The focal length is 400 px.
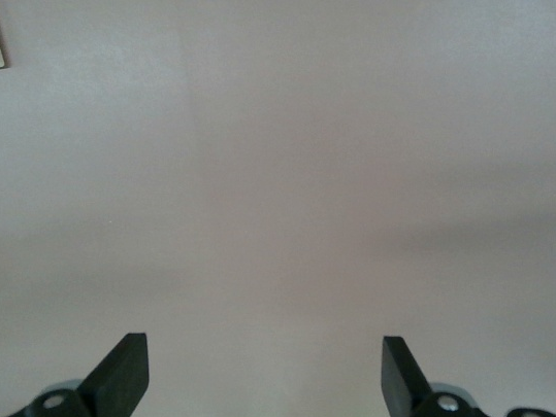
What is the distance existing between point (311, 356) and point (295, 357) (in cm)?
2.3

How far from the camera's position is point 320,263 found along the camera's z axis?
564 millimetres

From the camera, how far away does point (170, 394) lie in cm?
64.0

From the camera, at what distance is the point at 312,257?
56.2 centimetres

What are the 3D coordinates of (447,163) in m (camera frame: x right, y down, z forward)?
(0.223, -0.060, 0.514)

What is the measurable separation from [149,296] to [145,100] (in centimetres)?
28.0

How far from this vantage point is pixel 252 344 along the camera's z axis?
60.6 cm

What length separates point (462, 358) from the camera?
1.934 ft

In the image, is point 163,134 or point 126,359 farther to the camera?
point 163,134

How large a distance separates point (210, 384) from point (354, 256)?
0.304 metres

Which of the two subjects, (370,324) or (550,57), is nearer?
(550,57)

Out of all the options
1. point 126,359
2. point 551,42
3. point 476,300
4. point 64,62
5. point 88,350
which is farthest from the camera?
point 88,350

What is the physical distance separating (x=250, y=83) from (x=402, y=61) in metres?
0.193

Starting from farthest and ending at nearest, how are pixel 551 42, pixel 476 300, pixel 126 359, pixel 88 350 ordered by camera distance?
pixel 88 350 > pixel 476 300 > pixel 551 42 > pixel 126 359

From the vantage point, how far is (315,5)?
47.5 centimetres

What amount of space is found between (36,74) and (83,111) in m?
0.073

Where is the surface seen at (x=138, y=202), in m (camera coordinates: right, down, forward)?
(-0.191, -0.009, 0.558)

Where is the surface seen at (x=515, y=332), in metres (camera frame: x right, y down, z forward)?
(0.349, 0.182, 0.572)

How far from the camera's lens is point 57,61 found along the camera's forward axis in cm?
51.4

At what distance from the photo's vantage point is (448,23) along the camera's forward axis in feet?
1.540

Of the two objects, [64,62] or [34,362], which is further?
[34,362]

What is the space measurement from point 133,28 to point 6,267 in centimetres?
39.2

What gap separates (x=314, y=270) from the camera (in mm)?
567
